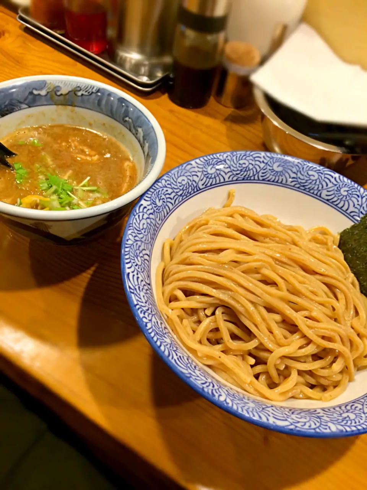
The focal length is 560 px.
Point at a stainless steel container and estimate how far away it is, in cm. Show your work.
Location: (298, 141)
Edge pixels: (254, 97), (344, 167)
Span in pixels = √((344 − 254)² + (167 − 97)²) = 114 px
True span ≈ 12.1 cm
Distance = focal length × true span ÷ span in pixels = 560 × 12.1 ÷ 114 = 59.4 cm
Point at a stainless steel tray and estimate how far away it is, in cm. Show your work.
Location: (90, 56)
Edge pixels: (18, 17), (156, 89)
Span in pixels = √((156 − 18)² + (89 − 17)²) = 156 px
True span ≈ 19.6 cm
Distance = focal length × true span ÷ span in pixels = 560 × 19.6 ÷ 156 = 70.4 cm
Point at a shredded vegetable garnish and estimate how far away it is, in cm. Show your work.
Location: (62, 194)
Edge pixels: (17, 203), (106, 193)
Span in pixels = √((106 − 17)² + (203 − 193)²) = 90 px
True span ≈ 7.7 cm
Distance = focal length × true span ÷ span in pixels = 560 × 7.7 ÷ 90 = 47.9 cm
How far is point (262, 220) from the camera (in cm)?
52.1
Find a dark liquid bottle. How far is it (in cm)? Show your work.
Location: (192, 85)
Edge pixels: (182, 106), (197, 48)
Span in pixels = √((197 − 182)² + (106 − 48)²) = 60 px
True span ≈ 7.2 cm
Distance = focal length × true span ÷ span in pixels = 560 × 7.2 ÷ 60 = 67.2 cm
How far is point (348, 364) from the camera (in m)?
0.46
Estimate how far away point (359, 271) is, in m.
0.51
